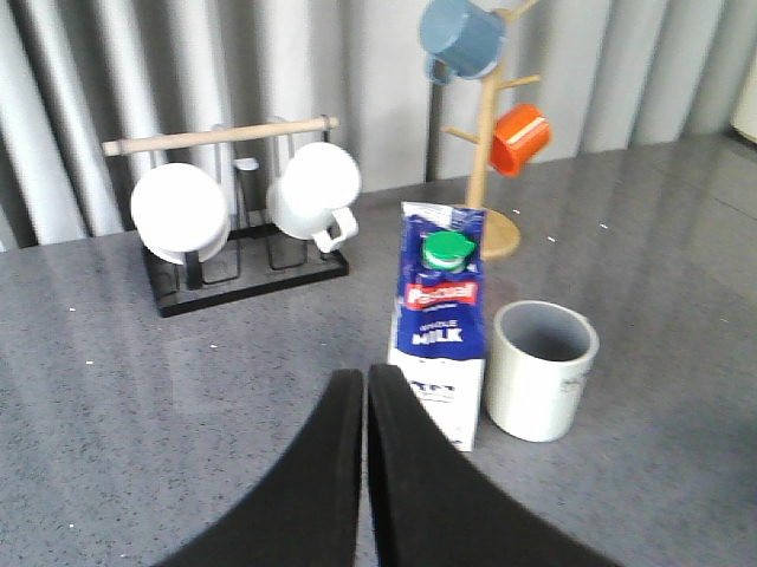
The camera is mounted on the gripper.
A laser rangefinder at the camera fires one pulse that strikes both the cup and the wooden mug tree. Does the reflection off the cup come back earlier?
yes

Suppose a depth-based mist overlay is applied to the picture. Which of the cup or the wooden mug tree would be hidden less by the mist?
the cup

